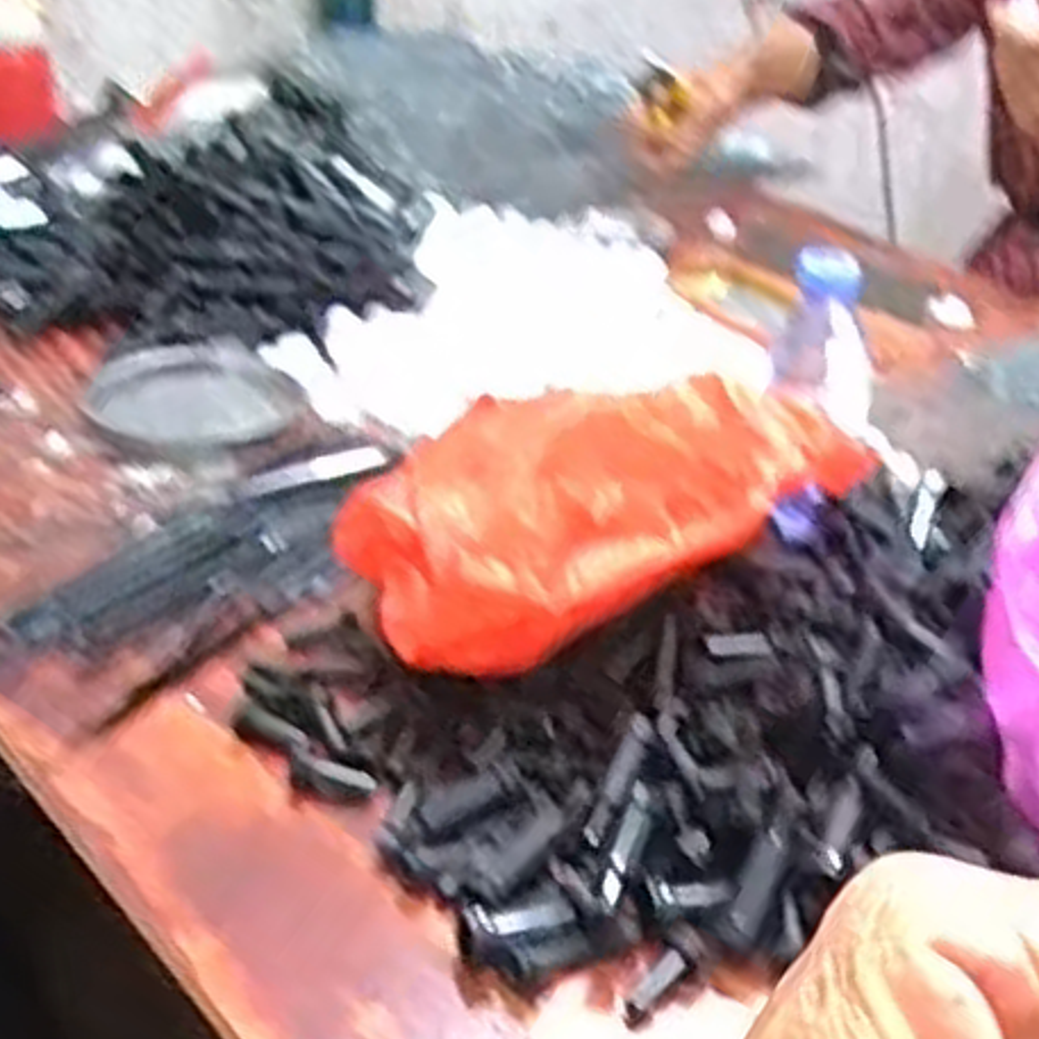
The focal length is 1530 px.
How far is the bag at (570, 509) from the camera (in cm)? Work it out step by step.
Endpoints: (388, 649), (820, 406)
True size ≈ 24.0 cm
Size in the image = √((820 - 388)² + (649 - 406)²) = 496 px
Depth = focal length × true size / size in the image = 1530 × 24.0 / 496 = 74.0 cm
